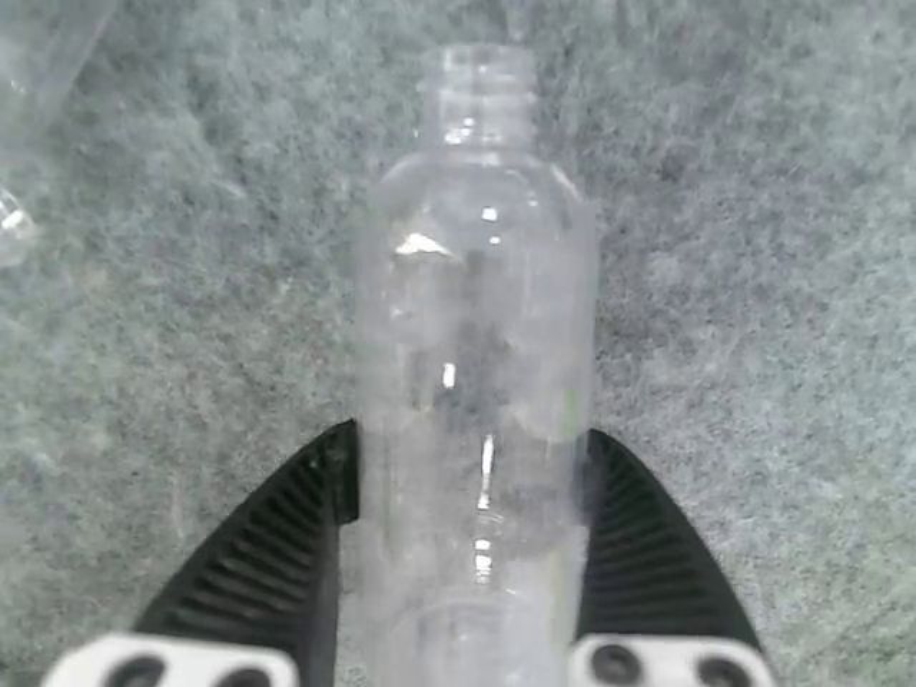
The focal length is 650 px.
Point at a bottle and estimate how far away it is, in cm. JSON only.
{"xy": [478, 251], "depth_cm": 12.9}
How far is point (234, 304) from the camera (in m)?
0.139
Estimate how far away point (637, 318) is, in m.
0.153
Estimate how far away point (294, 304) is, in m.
0.141
